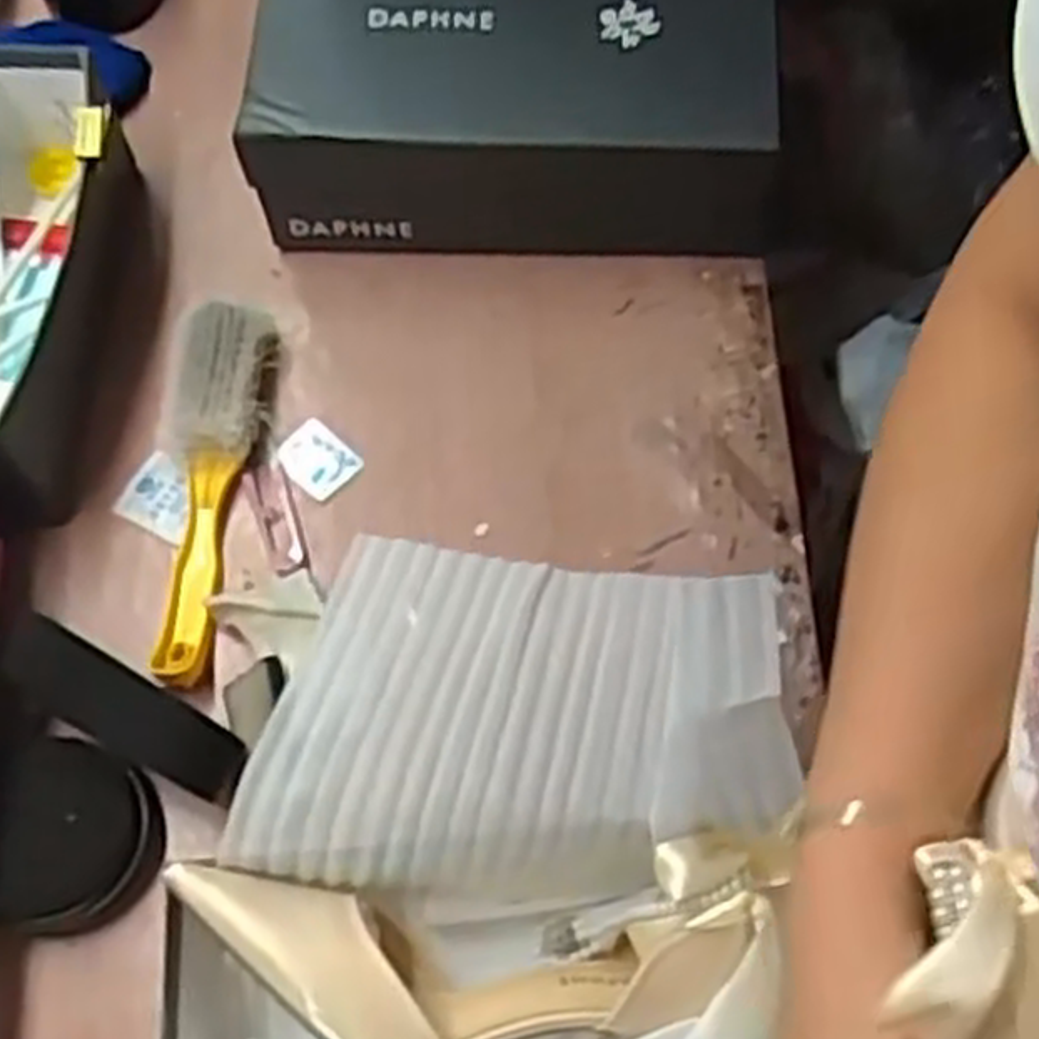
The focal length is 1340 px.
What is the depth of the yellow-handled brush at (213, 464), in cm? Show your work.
Opposite edges: (235, 302), (164, 685)
True span parallel to the image plane: about 21.2 cm
Span in pixels = sqrt((235 - 164)^2 + (685 - 302)^2) = 390 px
Distance = focal length * true span / span in pixels = 1340 * 21.2 / 390 = 72.8 cm
